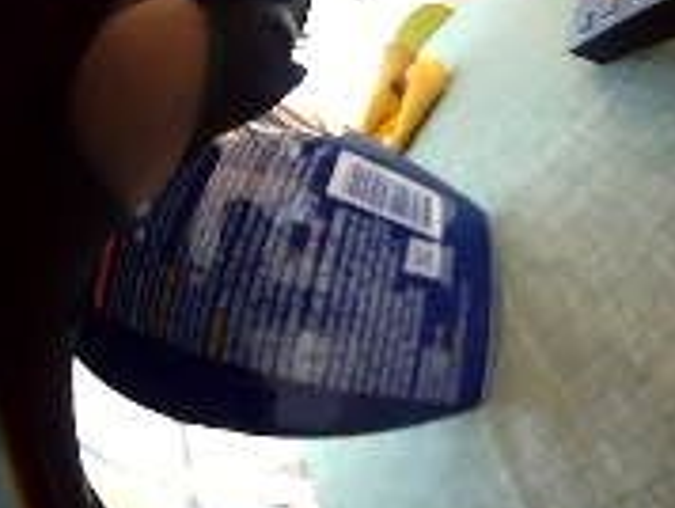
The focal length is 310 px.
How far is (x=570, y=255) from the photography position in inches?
2.81

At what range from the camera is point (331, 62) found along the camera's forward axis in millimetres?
1899

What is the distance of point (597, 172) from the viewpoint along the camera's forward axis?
0.232 ft

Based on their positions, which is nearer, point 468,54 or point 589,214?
point 589,214

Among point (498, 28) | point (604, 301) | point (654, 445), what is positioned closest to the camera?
point (654, 445)

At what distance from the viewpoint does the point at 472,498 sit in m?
0.077

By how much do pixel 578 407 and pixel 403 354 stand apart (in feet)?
0.162

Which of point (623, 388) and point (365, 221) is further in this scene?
point (365, 221)

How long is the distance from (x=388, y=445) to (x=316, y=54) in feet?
7.288

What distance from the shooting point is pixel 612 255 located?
5.7cm

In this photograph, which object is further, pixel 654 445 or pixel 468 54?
pixel 468 54

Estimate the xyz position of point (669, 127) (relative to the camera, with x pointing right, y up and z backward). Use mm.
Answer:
(85, 42, -46)

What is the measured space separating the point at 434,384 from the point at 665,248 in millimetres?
75

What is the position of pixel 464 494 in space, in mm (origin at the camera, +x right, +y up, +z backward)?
(32, -83, -80)

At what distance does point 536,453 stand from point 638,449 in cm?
3.1

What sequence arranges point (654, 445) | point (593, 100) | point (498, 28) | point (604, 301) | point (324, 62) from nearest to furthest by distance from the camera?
point (654, 445)
point (604, 301)
point (593, 100)
point (498, 28)
point (324, 62)

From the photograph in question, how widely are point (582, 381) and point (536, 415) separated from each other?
1.8 cm

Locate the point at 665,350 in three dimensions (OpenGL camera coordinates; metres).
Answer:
(0.065, -0.021, -0.036)

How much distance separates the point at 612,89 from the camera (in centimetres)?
7.2

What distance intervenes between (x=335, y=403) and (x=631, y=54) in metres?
0.154

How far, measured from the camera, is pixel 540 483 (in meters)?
0.055

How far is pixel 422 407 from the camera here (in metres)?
0.082

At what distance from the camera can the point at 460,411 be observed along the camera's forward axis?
0.086 metres
